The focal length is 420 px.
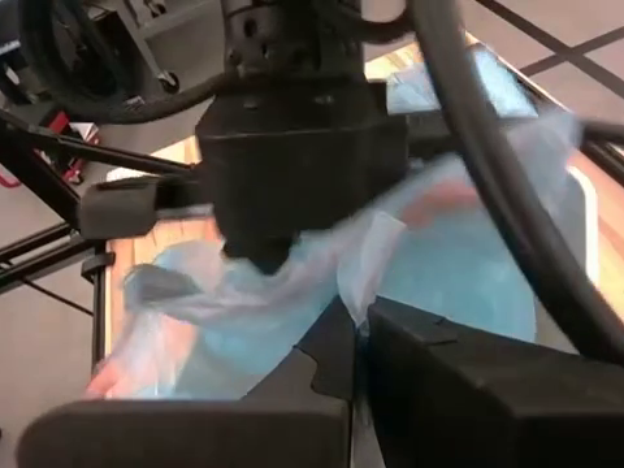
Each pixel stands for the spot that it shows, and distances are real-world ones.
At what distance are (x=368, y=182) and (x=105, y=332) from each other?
599 mm

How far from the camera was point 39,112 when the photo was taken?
2063mm

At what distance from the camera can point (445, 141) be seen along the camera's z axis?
0.164 meters

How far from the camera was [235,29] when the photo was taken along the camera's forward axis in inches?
5.94

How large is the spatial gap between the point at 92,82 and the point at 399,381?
2845mm

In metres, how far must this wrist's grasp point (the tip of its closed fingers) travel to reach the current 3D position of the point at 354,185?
0.034

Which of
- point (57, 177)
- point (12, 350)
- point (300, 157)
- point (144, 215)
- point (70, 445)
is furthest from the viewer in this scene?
point (12, 350)

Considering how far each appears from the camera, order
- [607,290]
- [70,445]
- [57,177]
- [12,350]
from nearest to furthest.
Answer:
[70,445] < [607,290] < [57,177] < [12,350]

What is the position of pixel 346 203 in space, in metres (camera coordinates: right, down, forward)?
(0.010, -0.009, 0.122)

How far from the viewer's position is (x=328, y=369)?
0.067 metres

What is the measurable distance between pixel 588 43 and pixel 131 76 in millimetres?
2378

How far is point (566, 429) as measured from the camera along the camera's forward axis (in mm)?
35

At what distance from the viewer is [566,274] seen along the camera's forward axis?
7.5cm

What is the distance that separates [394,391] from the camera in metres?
0.061

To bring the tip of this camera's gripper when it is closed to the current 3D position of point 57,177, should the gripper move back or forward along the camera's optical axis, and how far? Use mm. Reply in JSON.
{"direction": "forward", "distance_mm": 512}

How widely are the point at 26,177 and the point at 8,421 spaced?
1.308 m

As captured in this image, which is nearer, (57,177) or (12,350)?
(57,177)

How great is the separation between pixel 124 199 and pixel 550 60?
86.68 inches

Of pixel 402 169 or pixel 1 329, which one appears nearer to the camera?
pixel 402 169

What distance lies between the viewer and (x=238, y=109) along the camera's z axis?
0.126 m

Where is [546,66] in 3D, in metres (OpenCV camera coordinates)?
(1.047, -0.746, 1.864)

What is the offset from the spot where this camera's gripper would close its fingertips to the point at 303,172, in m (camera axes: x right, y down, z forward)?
(-0.013, -0.036, 0.008)

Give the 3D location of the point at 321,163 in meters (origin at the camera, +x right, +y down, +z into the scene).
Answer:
(0.003, -0.019, 0.115)

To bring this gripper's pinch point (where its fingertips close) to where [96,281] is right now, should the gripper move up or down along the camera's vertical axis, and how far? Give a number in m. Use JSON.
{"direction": "down", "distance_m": 0.057}

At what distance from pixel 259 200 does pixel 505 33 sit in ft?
7.852

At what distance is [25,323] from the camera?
1.710 meters

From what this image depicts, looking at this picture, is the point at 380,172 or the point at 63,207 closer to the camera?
the point at 380,172
